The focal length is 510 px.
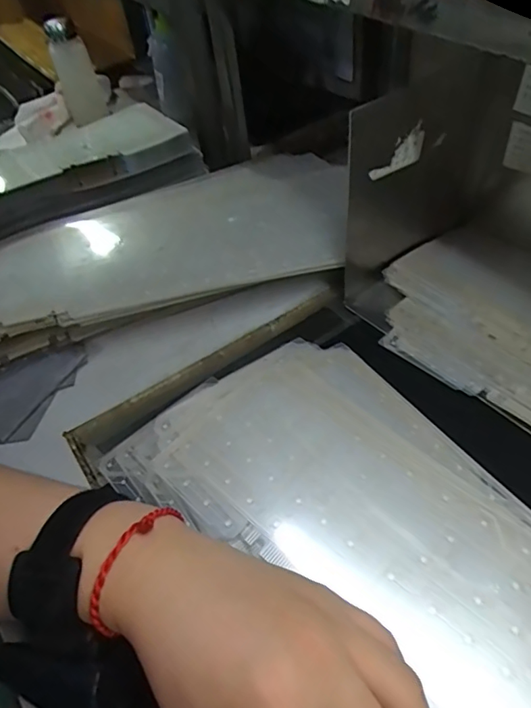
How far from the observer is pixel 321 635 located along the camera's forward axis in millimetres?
203

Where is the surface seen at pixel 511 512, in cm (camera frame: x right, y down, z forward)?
(13.6, 8.8, 28.2)

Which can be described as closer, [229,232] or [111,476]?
[111,476]

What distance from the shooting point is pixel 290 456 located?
0.314m

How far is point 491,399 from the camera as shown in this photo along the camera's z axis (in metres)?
0.370

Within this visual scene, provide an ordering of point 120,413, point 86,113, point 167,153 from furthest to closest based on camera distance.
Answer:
point 86,113, point 167,153, point 120,413

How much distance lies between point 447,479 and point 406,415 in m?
0.049

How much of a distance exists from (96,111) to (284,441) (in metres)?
0.716

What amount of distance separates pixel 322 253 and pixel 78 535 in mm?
306

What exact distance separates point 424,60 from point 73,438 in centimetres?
38.1

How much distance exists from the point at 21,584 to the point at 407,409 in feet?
0.785

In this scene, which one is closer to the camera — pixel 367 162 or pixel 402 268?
pixel 367 162

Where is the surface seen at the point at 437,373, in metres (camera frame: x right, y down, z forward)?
(0.132, 0.015, 0.390)

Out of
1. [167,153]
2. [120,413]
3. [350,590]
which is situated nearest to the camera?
[350,590]

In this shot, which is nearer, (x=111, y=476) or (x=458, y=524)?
(x=458, y=524)

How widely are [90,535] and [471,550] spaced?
0.638ft

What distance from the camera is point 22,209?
50.4 centimetres

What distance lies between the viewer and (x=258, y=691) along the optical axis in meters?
0.179

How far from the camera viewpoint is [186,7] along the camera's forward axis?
494mm

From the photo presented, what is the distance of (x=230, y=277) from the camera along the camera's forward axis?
1.411 feet

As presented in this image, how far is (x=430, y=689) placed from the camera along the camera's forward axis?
0.743 feet

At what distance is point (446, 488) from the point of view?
0.293 m

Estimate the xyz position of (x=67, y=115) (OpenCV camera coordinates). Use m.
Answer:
(-0.321, -0.387, 0.826)
